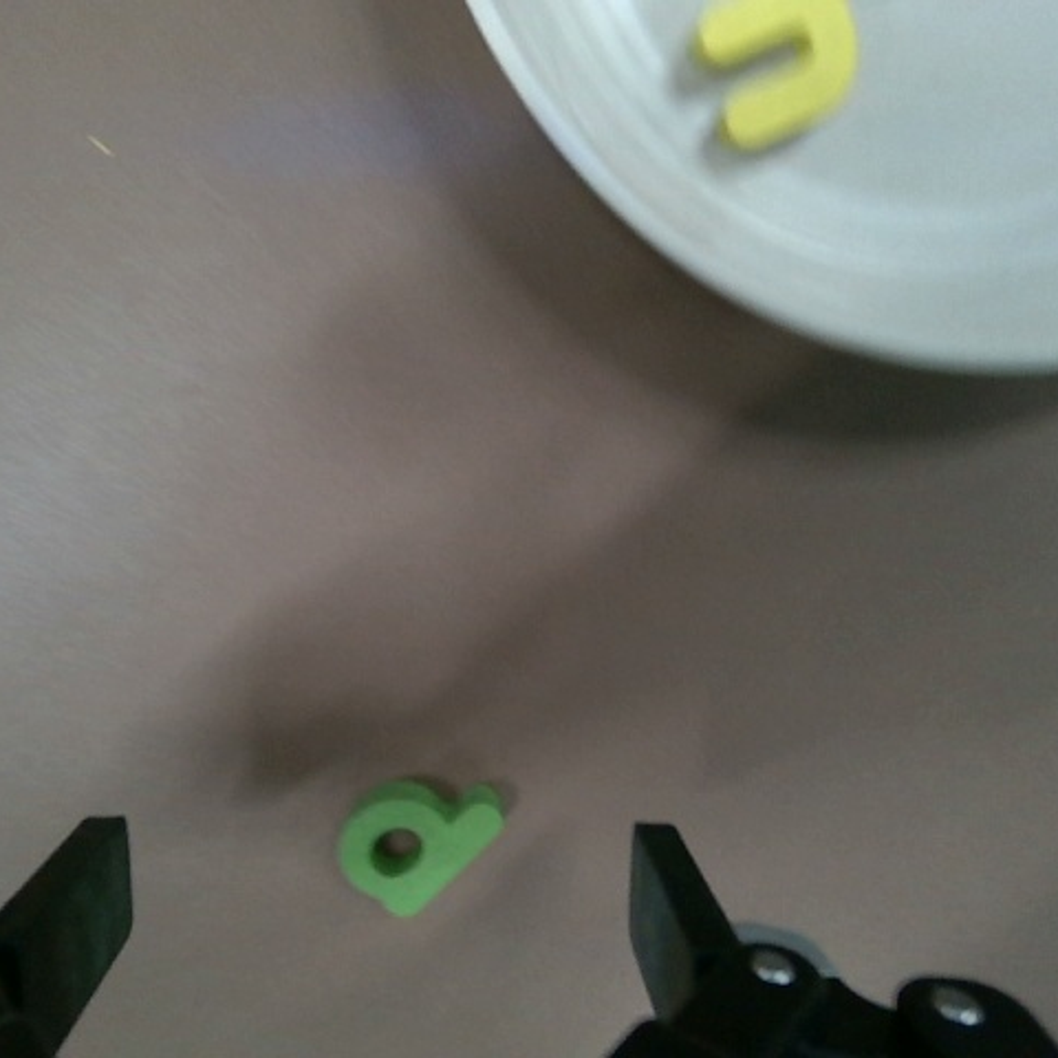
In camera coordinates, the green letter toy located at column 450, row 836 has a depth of 17.4 centimetres.
